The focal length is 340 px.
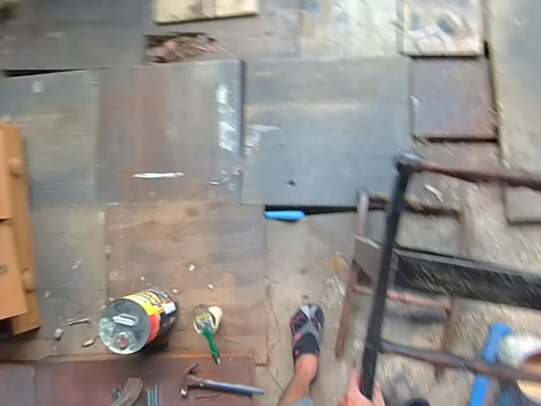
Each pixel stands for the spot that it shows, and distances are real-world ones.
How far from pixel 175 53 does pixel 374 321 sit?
1.30m

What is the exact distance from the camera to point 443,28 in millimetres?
1282

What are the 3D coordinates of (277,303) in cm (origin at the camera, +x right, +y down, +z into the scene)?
(2.6, 36.5, 122.4)

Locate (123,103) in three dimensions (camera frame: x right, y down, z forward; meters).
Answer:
(-0.577, -0.391, 1.387)

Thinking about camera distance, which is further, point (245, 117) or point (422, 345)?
point (245, 117)

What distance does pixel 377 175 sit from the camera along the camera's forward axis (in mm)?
1195

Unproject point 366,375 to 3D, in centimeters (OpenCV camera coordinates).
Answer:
(17.5, 31.4, 60.4)

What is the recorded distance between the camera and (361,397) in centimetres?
58.8

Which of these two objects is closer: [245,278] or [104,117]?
[245,278]

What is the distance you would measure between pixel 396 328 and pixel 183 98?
1.15 metres

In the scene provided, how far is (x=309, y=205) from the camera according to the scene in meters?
1.23

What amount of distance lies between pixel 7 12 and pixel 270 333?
1713mm

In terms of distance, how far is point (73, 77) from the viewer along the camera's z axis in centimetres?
143.0

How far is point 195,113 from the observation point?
132.0 centimetres

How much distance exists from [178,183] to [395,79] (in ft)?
2.92

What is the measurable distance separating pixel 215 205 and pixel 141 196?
0.943 ft

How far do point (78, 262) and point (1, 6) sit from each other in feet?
3.77

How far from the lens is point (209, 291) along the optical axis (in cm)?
123.2

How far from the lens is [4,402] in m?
1.25

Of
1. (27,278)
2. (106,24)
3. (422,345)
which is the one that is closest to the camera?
(422,345)

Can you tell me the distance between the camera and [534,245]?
114.0cm

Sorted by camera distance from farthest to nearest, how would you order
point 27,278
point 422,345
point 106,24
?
1. point 106,24
2. point 27,278
3. point 422,345
